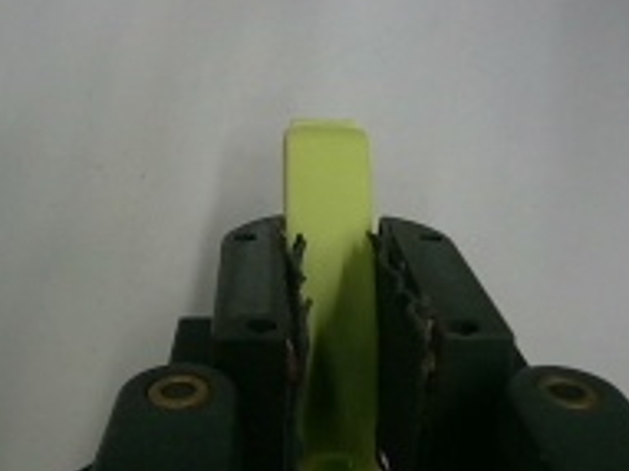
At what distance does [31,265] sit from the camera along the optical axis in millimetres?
146

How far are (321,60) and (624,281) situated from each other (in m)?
0.083

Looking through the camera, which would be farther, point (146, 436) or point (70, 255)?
point (70, 255)

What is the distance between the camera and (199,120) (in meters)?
0.161

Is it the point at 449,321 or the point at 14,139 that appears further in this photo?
the point at 14,139

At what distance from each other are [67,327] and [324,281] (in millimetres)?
74

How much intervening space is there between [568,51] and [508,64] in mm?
15

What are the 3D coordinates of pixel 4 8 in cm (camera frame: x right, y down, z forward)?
(-7.4, -5.4, 16.6)

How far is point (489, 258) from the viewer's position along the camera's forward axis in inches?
6.17

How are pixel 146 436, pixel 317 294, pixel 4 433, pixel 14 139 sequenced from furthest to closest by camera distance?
pixel 14 139
pixel 4 433
pixel 317 294
pixel 146 436

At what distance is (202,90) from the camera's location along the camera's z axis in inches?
6.44

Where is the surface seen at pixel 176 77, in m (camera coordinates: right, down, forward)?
(-0.032, -0.036, 0.164)

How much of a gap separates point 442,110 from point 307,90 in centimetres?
3.1

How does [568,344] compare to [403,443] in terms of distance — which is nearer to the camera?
[403,443]

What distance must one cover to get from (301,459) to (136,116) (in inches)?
3.93

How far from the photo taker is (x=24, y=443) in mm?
134

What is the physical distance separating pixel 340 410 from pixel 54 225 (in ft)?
0.292

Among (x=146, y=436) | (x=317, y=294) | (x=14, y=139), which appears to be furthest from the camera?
(x=14, y=139)

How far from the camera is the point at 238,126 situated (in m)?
0.161

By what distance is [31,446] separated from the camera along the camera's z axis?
134 mm

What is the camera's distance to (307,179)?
0.310ft

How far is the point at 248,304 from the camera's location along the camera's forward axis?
8.0 centimetres

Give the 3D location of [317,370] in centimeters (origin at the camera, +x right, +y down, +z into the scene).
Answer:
(0.0, 1.7, 8.7)
